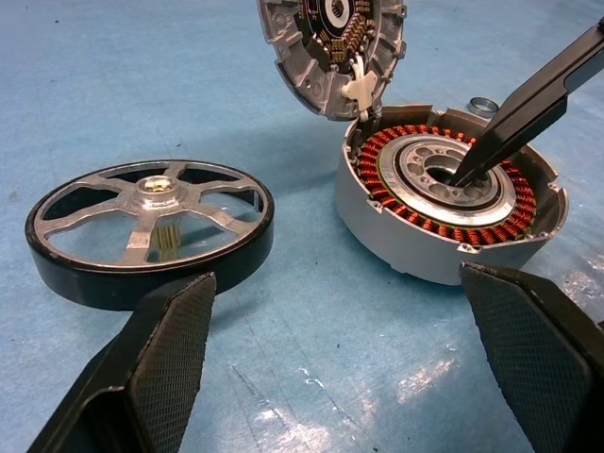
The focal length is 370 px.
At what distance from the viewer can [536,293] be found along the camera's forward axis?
0.244ft

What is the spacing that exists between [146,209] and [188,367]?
0.062 meters

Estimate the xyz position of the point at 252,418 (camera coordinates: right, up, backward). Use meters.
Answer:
(-0.016, -0.059, -0.115)

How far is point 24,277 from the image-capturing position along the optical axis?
0.135 m

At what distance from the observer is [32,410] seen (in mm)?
108

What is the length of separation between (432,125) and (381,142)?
1.43 inches

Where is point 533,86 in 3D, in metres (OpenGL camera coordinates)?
(0.089, 0.055, -0.140)

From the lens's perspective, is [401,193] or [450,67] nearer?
[401,193]

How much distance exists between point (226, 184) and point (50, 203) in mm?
62

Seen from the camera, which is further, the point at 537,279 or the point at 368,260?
the point at 368,260

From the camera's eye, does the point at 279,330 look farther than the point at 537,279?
Yes

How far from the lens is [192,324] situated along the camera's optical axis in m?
0.087

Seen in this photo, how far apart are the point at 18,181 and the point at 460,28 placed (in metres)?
0.377

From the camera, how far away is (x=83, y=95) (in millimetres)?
212

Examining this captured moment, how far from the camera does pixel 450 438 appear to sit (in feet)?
0.381

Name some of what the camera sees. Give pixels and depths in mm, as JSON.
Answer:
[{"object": "round silver motor housing", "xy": [443, 212], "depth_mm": 145}, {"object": "blue desk", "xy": [114, 84], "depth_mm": 223}]

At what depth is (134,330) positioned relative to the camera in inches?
2.74

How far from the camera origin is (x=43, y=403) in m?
0.110
